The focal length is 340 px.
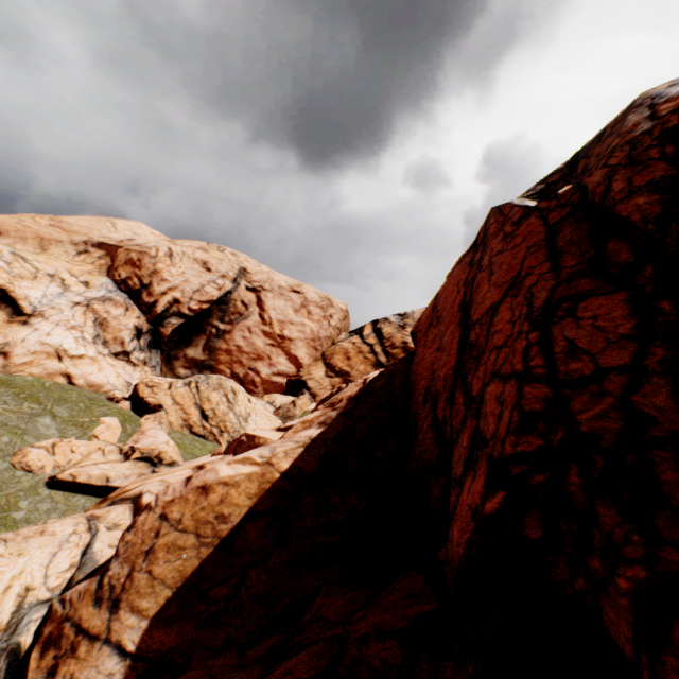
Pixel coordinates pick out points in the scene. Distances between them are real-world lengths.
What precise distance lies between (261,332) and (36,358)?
794 inches

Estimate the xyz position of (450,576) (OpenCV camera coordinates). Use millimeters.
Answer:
(2056, 4398, 6297)

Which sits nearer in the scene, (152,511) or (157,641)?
(157,641)

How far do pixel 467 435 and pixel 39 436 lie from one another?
22.8 m

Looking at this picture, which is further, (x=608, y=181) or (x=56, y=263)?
(x=56, y=263)

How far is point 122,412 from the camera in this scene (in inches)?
960

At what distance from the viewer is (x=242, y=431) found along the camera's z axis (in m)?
27.7

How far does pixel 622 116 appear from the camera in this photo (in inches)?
361

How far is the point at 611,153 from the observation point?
302 inches

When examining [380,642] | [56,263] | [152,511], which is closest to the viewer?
[380,642]

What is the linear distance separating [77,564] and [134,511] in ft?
9.45

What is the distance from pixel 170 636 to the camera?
839 cm

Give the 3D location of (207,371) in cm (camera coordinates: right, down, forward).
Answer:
(-1489, 365, 3828)

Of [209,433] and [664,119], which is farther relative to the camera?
[209,433]

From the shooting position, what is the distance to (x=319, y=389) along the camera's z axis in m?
37.7

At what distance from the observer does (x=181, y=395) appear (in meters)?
26.5

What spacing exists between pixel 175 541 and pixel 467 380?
948cm

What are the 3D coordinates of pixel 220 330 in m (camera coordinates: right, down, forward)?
(-13.80, -1.04, 39.25)

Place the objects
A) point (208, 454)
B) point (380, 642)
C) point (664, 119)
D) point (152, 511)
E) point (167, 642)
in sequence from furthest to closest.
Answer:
point (208, 454) → point (152, 511) → point (167, 642) → point (664, 119) → point (380, 642)

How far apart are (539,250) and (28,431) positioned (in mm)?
25636

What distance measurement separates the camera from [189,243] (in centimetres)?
4403

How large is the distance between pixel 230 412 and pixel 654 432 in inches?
1053

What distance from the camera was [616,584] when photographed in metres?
4.36
